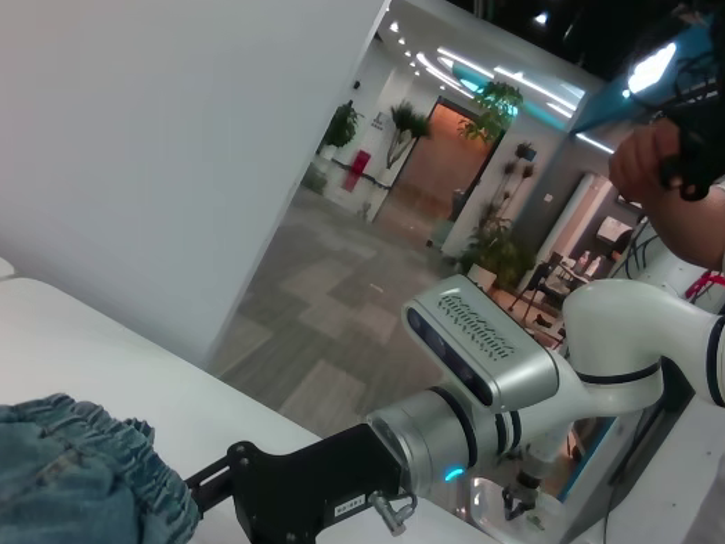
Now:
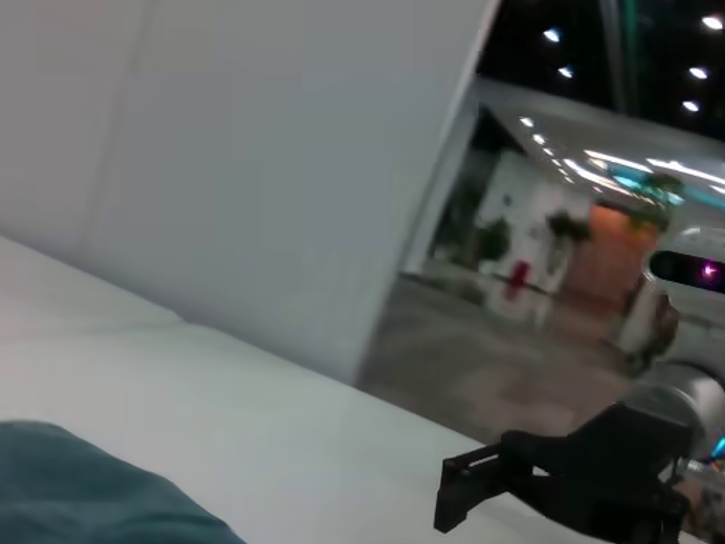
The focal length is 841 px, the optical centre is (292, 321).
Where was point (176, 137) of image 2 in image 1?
[16, 44]
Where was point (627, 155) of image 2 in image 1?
[476, 59]
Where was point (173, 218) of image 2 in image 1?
[7, 141]
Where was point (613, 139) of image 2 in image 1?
[466, 41]
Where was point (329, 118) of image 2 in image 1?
[208, 55]
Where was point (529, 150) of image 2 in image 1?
[385, 38]
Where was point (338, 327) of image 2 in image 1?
[195, 296]
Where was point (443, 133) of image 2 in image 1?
[336, 96]
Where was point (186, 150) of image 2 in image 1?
[27, 61]
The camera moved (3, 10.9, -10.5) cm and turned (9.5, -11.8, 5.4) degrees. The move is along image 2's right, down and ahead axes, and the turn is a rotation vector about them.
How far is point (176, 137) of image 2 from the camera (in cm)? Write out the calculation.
Same point in image 1: (16, 44)
Lens distortion: small
Corrected for the turn = (16, 44) rotated by (-9.5, 11.8, -5.4) degrees = (188, 218)
Shift in y = 218 - 137 = 81 px
Pixels from centre = 218 - 321 = -103 px
Depth = (focal length · move down - pixels from centre · move ahead) / shift = (841 · 10.9 - (-103) · (-10.5)) / 81 = (9166.9 - 1081.5) / 81 = 8085.4 / 81 = 99.8 cm
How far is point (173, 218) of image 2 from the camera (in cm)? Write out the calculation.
Same point in image 1: (7, 141)
Lens distortion: small
Corrected for the turn = (7, 141) rotated by (-9.5, 11.8, -5.4) degrees = (185, 306)
Shift in y = 306 - 218 = 88 px
Pixels from centre = 306 - 321 = -15 px
Depth = (focal length · move down - pixels from centre · move ahead) / shift = (841 · 10.9 - (-15) · (-10.5)) / 88 = (9166.9 - 157.5) / 88 = 9009.4 / 88 = 102.4 cm
